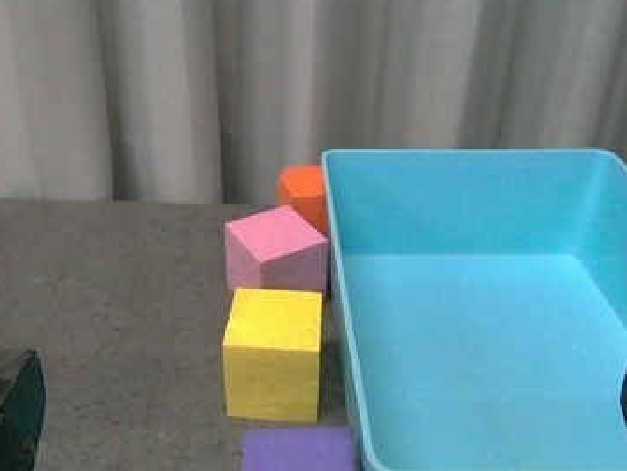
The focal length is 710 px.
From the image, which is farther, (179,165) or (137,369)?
(179,165)

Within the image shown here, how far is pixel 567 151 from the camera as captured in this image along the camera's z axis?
59.8 centimetres

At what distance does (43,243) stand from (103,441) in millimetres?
255

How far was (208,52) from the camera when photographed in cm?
64.4

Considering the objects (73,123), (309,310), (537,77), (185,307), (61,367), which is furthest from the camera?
(537,77)

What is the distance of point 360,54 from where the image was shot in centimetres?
69.7

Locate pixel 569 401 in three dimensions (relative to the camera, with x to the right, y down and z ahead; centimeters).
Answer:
(17.2, 11.1, 49.2)

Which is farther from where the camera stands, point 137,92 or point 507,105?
point 507,105

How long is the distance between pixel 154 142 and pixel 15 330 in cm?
24.1

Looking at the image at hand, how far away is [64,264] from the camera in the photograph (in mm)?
608

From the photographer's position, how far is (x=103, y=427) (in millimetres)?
453

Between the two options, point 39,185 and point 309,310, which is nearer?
point 309,310

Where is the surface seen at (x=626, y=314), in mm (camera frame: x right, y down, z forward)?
(238, 60, 557)

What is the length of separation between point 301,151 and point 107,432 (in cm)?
35.4

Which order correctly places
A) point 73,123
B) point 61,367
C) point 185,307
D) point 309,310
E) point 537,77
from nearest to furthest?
point 309,310, point 61,367, point 185,307, point 73,123, point 537,77

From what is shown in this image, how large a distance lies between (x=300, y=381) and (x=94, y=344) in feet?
0.568

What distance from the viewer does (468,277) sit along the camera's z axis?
61.2 cm

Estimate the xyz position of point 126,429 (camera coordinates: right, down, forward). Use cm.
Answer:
(-12.1, 12.5, 45.2)

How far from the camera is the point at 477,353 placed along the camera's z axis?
20.75 inches

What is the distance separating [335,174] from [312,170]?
45mm

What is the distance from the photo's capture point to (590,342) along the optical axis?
54.3 centimetres

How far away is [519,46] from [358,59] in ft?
0.513

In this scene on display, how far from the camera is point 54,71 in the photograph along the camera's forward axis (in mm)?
627
